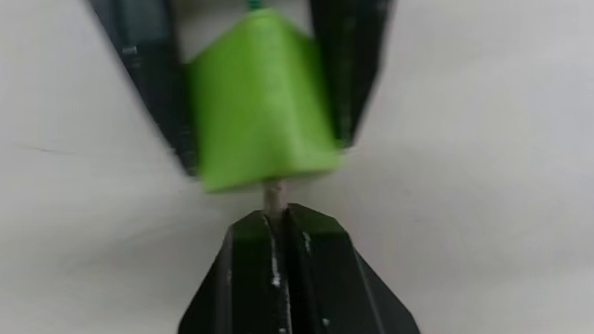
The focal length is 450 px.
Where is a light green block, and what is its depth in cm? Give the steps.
Position in the image: (258, 91)
Endpoints: (243, 20), (272, 177)
Span in pixels = sqrt((272 - 243)**2 + (177 - 20)**2) = 160 px
Actual span ~ 2.8 cm
Distance from the camera = focal length * actual span / span in pixels = 450 * 2.8 / 160 = 7.9 cm
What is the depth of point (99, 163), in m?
0.102
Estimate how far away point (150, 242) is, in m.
0.101
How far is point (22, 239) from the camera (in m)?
0.101
